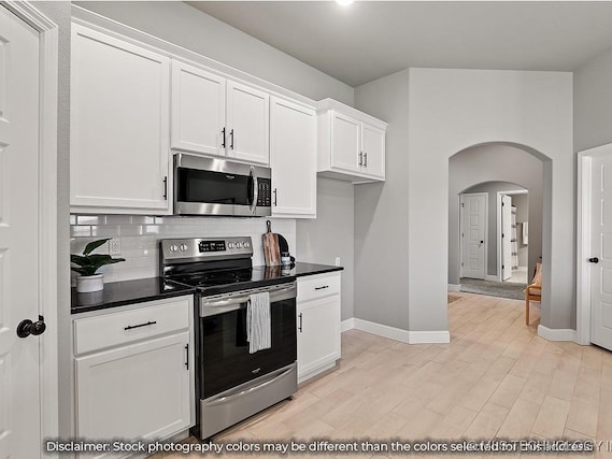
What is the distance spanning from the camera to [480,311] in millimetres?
5090

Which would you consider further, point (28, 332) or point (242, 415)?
point (242, 415)

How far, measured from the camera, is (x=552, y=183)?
147 inches

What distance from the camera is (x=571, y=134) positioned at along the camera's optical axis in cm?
370

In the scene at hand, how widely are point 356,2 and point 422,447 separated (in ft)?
10.4

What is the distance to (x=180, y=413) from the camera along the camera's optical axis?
201cm

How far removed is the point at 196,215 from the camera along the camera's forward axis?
7.75 feet

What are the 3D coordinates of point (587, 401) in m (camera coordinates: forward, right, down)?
(2.43, 2.06, 1.26)

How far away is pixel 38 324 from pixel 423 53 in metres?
3.73

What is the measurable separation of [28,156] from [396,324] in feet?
11.6

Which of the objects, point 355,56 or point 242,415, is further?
point 355,56

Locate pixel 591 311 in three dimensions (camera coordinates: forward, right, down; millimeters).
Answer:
(3528, 3024, 866)

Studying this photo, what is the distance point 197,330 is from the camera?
2.05 m

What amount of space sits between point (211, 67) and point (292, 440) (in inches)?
98.3

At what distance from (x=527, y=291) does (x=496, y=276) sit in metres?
4.01

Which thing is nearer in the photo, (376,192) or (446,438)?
(446,438)

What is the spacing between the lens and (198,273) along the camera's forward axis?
262cm

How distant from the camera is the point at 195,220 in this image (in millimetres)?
2722

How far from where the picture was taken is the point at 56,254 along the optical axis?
1536mm

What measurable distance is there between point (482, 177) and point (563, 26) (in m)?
3.98

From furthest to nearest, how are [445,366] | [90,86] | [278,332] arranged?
[445,366] > [278,332] > [90,86]

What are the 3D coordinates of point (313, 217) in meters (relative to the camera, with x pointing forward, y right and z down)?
(3.23, 0.07, -0.11)

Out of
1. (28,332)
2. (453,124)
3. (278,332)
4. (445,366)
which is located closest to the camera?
(28,332)
